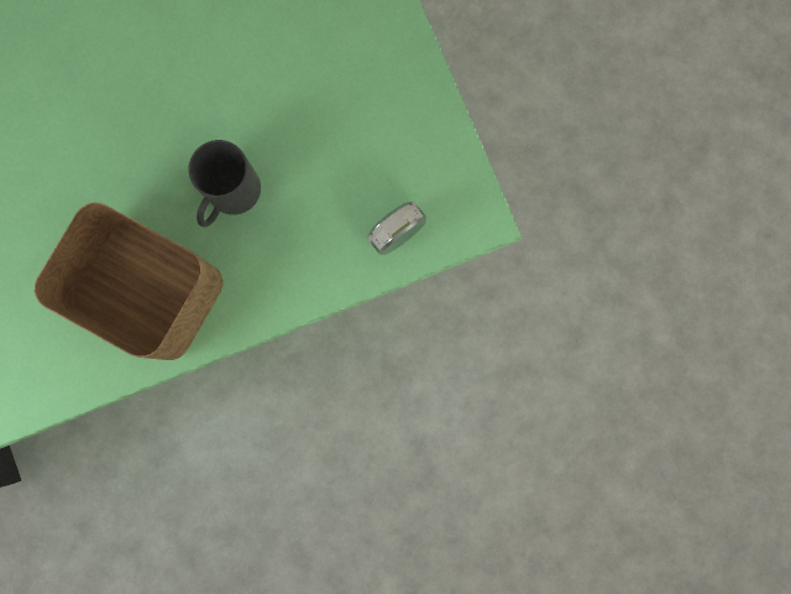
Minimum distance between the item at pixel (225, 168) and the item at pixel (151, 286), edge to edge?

Roughly 3.9 cm.

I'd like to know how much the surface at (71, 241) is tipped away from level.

Roughly 90°.

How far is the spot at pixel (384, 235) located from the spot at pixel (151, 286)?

Roughly 35.6 cm.

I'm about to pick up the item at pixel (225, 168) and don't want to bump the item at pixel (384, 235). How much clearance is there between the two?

Roughly 17.6 cm.

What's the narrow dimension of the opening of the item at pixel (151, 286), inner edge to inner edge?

Roughly 15.0 cm.

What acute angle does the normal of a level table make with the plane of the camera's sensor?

Roughly 83°.

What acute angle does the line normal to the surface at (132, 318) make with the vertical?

Roughly 0°.

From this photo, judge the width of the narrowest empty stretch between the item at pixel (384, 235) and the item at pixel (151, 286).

Roughly 21.9 cm.

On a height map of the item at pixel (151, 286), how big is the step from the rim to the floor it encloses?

Roughly 12.1 cm.

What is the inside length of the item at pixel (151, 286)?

Roughly 18.3 cm.

